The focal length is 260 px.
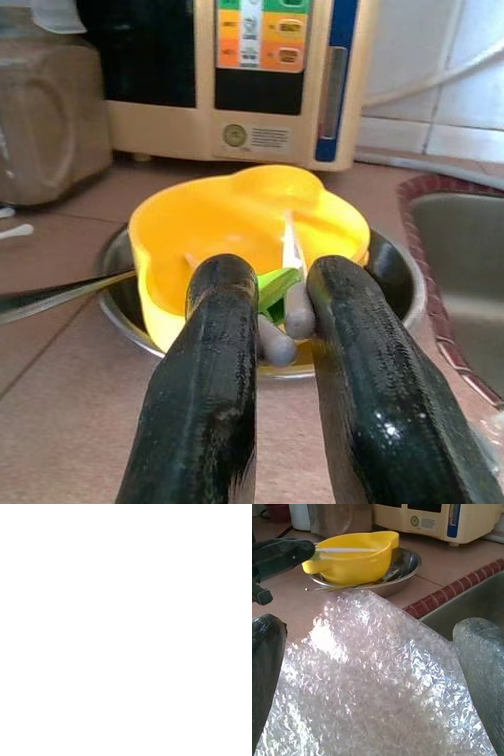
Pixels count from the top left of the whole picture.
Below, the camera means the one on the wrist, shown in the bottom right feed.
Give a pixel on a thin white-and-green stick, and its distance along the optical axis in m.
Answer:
(345, 549), 0.343 m

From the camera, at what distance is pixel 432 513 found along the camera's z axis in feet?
1.426

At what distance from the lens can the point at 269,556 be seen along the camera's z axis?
0.231 m

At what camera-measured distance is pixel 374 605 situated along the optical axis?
0.788 ft

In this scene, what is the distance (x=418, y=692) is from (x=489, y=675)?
10.0 centimetres

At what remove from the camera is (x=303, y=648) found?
23.0 centimetres

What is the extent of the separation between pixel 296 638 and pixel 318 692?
4.46 inches

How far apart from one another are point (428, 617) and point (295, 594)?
191 mm

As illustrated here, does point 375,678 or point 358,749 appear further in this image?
point 375,678

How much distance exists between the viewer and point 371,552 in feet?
1.095

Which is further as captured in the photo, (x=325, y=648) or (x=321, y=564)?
(x=321, y=564)

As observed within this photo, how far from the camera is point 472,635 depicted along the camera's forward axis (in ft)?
0.286

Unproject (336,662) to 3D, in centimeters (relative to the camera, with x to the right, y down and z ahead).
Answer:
(-3.4, 2.6, 20.9)

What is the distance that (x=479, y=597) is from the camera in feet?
1.330

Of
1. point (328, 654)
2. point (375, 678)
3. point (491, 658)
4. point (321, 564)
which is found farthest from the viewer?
point (321, 564)

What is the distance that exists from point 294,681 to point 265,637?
13.5 centimetres

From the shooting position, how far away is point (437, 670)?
17.9 cm

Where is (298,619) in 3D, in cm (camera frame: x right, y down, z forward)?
(-10.0, -1.3, 31.3)
